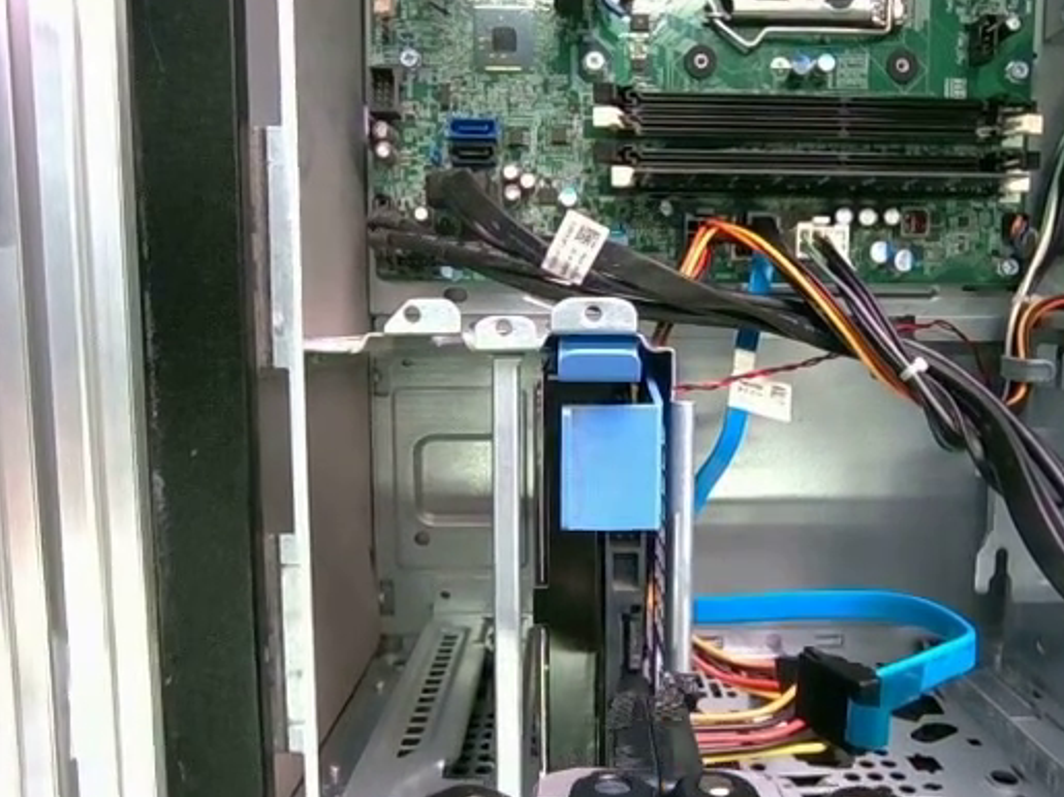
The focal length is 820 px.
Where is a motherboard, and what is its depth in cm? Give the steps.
Pixel: (798, 73)
Endpoints: (370, 94), (1029, 94)
Apparent size = 1029 - 370 = 659 px
Real size ≈ 24.0 cm
Distance from the camera = focal length × real size / apparent size = 820 × 24.0 / 659 = 29.9 cm
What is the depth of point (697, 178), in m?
0.278
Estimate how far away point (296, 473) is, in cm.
15.6
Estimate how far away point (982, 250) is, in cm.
30.8
